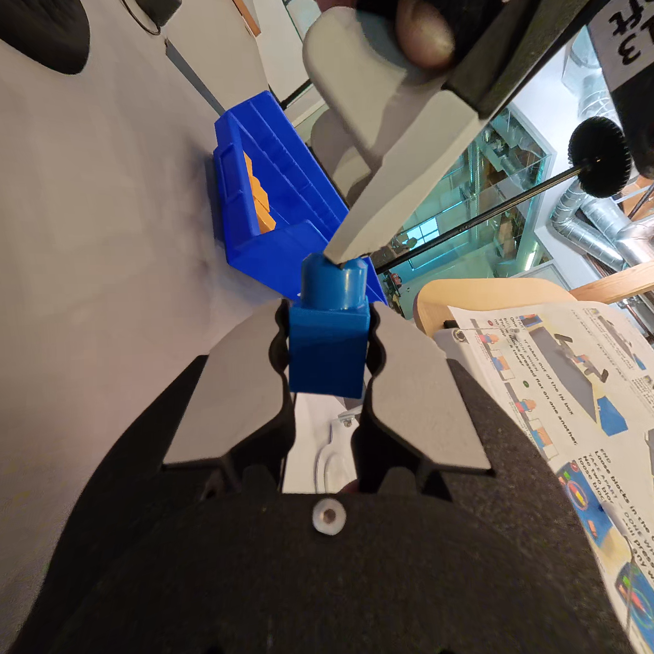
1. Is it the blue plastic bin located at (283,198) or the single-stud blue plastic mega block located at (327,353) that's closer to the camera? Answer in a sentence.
When the blue plastic bin located at (283,198) and the single-stud blue plastic mega block located at (327,353) are compared by distance to the camera, the closer is the single-stud blue plastic mega block.
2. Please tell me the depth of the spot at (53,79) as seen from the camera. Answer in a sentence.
Seen from the camera, the spot at (53,79) lies at a depth of 200 millimetres.
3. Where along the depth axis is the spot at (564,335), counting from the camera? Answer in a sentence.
The camera sees the spot at (564,335) at a depth of 293 millimetres.
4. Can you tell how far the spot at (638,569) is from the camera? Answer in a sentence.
The estimated depth of the spot at (638,569) from the camera is 188 millimetres.
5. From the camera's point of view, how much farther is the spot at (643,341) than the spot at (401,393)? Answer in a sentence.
Relative to the spot at (401,393), the spot at (643,341) is further back by 274 millimetres.
